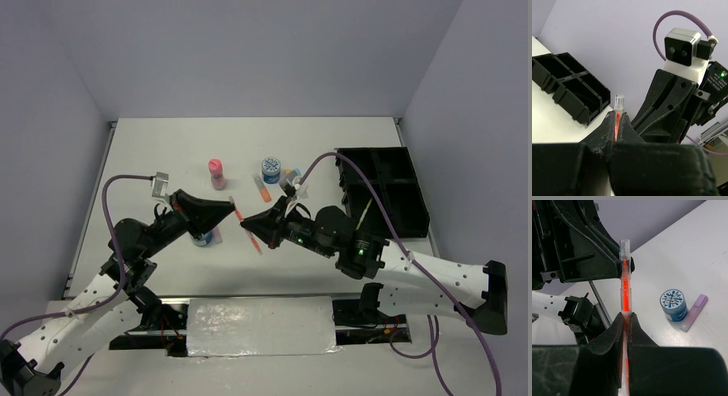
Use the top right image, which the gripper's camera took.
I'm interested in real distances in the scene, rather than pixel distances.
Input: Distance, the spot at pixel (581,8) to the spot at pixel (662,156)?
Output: 0.883 meters
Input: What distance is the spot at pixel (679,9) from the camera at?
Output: 0.668 meters
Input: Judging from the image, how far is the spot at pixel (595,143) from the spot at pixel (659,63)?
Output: 0.717 meters
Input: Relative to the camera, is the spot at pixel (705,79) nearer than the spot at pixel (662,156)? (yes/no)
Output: no
